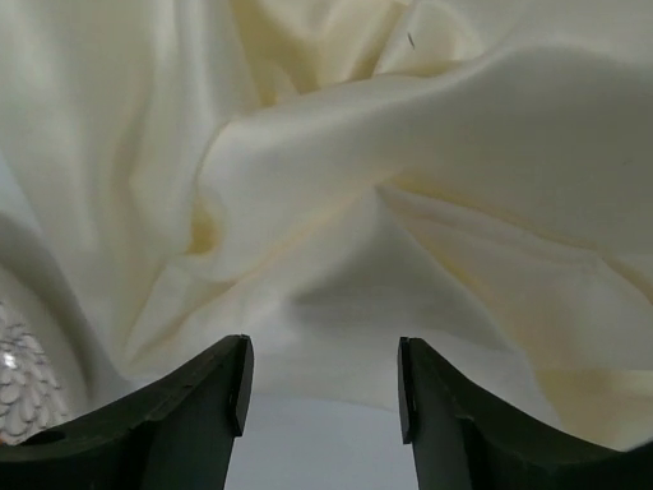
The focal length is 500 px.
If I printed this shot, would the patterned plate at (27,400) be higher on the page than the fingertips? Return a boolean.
False
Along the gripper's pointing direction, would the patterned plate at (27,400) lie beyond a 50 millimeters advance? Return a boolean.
True
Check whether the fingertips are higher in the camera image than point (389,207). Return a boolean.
False
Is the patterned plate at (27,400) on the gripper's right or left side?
left
